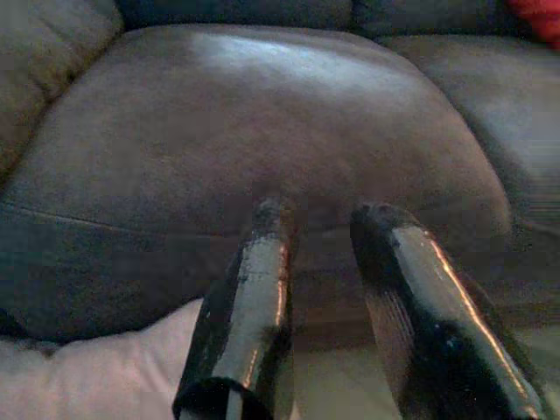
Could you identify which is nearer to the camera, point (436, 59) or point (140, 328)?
point (140, 328)

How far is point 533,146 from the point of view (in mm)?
404

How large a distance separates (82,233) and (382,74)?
38.9 centimetres

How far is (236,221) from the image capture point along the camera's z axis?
1.025 feet

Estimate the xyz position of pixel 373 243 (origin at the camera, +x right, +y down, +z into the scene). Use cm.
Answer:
(2.1, 0.8, 7.8)

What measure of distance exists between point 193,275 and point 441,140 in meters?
0.294

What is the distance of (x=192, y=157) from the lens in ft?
1.031

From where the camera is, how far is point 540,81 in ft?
1.596

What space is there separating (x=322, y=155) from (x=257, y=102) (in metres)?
0.090

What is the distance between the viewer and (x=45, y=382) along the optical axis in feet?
0.981

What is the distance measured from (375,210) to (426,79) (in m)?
0.484

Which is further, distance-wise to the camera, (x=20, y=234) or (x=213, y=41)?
(x=213, y=41)

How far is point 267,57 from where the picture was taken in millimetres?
442

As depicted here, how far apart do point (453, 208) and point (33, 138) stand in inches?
15.82

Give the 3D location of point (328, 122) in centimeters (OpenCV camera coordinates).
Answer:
(5.0, -8.5, 35.8)

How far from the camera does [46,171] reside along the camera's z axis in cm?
29.0

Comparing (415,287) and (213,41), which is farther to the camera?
(213,41)

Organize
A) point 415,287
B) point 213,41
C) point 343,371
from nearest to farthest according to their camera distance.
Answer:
point 415,287, point 213,41, point 343,371

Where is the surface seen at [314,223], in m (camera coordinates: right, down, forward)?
(0.033, 0.016, 0.327)

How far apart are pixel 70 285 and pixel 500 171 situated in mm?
453

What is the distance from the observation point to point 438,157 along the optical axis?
14.47 inches

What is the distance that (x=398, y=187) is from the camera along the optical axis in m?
0.344

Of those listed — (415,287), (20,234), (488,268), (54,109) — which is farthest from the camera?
(488,268)
